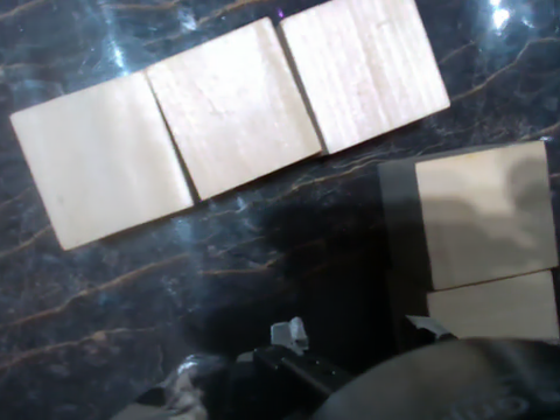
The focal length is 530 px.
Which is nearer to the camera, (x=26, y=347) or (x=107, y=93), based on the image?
(x=107, y=93)

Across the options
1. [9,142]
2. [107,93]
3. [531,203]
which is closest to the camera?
[107,93]

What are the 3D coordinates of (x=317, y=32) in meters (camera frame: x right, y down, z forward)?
(0.016, -0.076, 0.228)

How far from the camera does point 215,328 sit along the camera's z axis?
290 millimetres

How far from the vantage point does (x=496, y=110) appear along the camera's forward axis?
0.299 metres

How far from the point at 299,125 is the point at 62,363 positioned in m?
0.181

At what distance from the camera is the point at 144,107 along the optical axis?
0.721ft

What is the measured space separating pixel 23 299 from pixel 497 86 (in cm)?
28.1

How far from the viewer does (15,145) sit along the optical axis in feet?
0.884

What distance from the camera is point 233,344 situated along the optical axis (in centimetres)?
29.2

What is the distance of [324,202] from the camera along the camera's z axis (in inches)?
11.49

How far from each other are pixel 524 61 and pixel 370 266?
14.2 centimetres

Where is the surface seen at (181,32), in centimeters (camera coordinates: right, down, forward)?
(-5.2, -9.3, 27.6)

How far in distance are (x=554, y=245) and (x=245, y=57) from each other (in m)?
0.164

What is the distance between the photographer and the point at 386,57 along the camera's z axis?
0.762 ft

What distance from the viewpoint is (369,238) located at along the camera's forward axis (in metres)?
0.296

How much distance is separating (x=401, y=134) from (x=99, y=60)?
0.544 feet

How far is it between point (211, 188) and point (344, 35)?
8.7cm

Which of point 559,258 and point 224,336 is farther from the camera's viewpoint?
point 559,258

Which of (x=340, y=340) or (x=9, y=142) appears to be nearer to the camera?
(x=9, y=142)

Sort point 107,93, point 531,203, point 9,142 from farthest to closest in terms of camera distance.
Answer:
point 9,142 → point 531,203 → point 107,93

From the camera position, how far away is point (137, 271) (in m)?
0.282

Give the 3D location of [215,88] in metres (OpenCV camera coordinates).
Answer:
(-0.027, -0.051, 0.223)
